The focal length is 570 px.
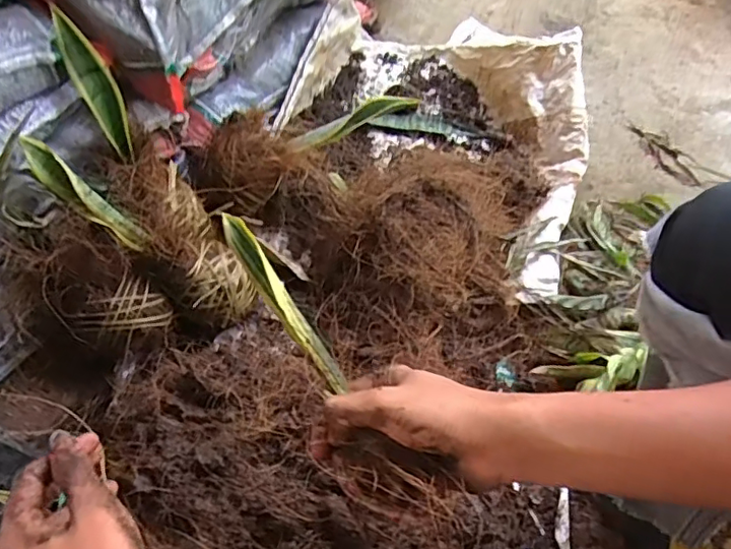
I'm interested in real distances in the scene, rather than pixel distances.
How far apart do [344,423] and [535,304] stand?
447 mm

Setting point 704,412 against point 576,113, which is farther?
point 576,113

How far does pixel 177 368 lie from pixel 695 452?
498mm

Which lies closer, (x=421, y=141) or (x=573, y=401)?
(x=573, y=401)

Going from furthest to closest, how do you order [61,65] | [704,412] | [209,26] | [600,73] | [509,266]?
[600,73], [509,266], [209,26], [61,65], [704,412]

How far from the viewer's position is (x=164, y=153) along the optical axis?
756 mm

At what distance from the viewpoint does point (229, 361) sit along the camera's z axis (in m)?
0.63

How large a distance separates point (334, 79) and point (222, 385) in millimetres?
559

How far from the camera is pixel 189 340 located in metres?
0.66

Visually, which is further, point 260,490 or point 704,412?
point 260,490

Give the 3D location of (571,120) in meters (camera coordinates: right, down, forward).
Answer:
(0.303, -0.226, 0.833)

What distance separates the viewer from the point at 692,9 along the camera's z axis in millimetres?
1065

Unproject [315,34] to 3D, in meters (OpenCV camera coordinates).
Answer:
(-0.076, -0.365, 0.861)

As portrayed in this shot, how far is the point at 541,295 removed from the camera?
2.371 feet

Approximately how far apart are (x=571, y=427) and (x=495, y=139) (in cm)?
63.2

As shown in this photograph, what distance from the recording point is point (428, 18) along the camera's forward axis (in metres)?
1.01

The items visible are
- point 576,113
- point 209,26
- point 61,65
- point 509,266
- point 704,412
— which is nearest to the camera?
point 704,412

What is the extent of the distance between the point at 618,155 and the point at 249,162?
22.89 inches

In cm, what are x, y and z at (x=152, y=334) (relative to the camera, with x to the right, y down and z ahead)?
(-23.4, 6.6, 62.3)

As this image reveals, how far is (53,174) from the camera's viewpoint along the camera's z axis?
541 mm

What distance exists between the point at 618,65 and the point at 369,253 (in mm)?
625

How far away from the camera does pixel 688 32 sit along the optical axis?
3.337 feet

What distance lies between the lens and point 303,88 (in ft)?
2.78
